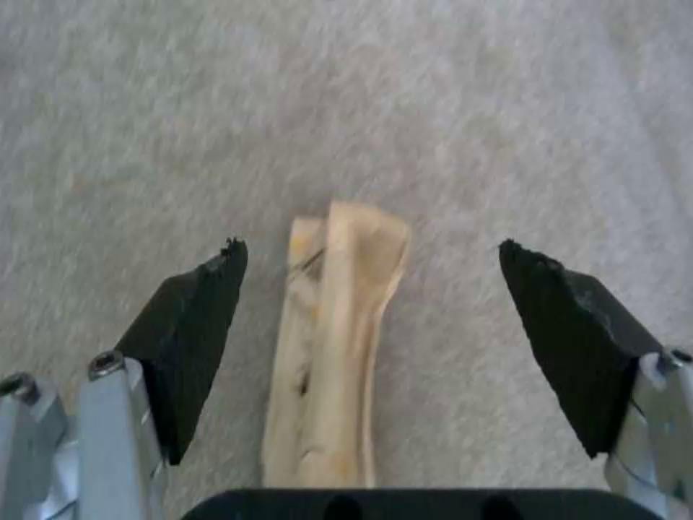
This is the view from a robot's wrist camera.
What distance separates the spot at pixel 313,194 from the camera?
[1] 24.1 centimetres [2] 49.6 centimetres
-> [1] 24.1 centimetres
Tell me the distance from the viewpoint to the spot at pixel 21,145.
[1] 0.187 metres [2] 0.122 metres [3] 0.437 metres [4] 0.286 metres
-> [1] 0.187 metres
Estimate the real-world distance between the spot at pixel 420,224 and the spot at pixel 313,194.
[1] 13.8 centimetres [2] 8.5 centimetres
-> [2] 8.5 centimetres
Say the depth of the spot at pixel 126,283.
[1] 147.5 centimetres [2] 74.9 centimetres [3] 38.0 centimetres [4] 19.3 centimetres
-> [4] 19.3 centimetres
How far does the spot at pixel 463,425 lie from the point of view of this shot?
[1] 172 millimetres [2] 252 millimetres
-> [2] 252 millimetres
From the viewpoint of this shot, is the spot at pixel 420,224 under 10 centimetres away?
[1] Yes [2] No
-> [2] No
